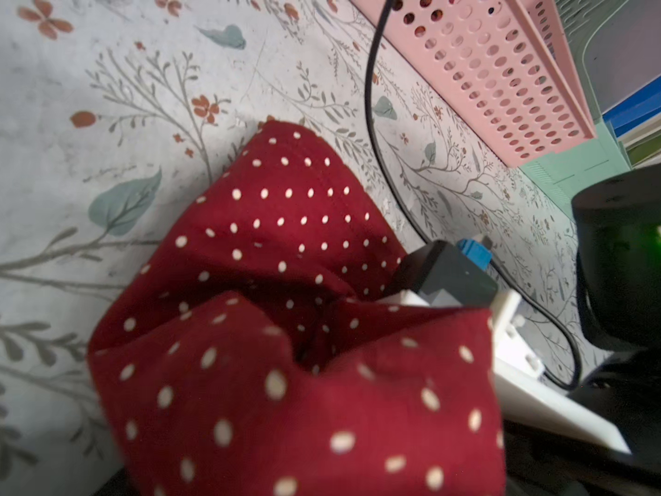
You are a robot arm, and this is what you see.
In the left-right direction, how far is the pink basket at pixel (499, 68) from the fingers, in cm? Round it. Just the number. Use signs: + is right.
+17
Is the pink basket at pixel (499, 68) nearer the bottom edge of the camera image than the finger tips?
no
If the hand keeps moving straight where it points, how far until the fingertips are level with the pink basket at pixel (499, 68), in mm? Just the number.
261
